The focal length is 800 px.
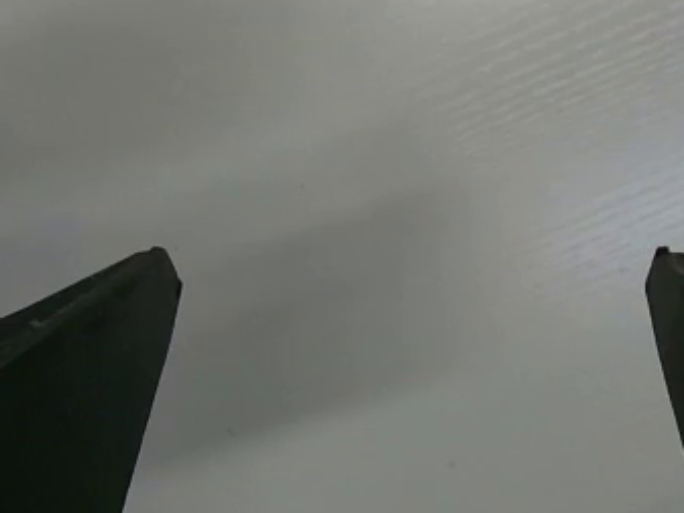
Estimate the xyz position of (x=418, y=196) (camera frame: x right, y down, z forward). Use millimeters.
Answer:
(25, -19, 255)

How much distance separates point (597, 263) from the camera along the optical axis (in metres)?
0.27

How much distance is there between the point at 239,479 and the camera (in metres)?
0.28

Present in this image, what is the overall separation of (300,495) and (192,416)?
0.155 ft

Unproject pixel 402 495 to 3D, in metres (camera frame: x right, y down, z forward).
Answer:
(0.022, 0.083, 0.289)

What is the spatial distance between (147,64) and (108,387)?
136 mm

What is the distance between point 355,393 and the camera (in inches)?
10.87

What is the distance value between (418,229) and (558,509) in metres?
0.12

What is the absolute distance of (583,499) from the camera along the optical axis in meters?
0.29

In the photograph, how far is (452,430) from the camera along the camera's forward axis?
282 mm

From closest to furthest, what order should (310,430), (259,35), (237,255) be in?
(259,35) → (237,255) → (310,430)

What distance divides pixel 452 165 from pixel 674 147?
0.08m

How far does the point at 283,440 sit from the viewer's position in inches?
11.04

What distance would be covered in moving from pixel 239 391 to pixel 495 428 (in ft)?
0.29

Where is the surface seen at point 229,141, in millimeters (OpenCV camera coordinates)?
(-34, -35, 248)

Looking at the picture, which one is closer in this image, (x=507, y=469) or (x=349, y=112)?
(x=349, y=112)

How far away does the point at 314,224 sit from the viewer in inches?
10.12

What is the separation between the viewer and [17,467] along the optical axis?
0.10 meters

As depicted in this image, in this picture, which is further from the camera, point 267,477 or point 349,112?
point 267,477

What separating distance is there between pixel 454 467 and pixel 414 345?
0.163 ft

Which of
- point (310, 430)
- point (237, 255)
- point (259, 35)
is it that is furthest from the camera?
point (310, 430)

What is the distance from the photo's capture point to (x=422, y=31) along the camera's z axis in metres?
0.24
